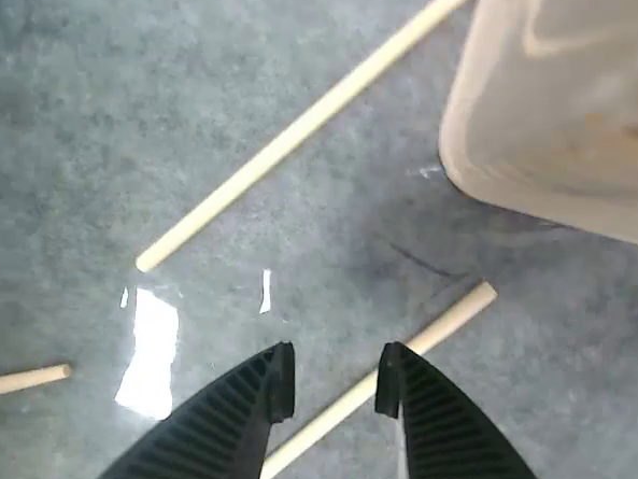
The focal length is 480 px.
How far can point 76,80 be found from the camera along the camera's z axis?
149mm

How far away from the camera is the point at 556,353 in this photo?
0.159 meters

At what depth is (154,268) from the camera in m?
0.164

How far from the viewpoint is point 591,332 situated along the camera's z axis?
6.15 inches

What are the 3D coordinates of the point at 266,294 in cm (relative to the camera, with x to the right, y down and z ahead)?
(-1.8, 1.8, 16.3)

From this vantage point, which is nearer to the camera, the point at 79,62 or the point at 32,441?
the point at 79,62

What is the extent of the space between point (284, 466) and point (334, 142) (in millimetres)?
118

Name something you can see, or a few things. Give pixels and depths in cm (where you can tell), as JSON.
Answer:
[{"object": "chopstick", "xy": [447, 322], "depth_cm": 15.9}, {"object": "basket", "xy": [563, 104]}]

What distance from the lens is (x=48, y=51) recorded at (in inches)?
5.78

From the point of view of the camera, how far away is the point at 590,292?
15.3 cm

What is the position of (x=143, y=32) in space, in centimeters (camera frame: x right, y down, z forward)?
(-5.1, -6.0, 14.3)

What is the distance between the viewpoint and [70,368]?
0.178 meters

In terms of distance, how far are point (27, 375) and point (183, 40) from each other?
0.429 ft

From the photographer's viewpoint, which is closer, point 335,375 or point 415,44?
point 415,44

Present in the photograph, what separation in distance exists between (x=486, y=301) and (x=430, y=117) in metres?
0.062

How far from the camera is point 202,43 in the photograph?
0.143 m

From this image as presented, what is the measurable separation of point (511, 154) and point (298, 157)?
2.53 inches
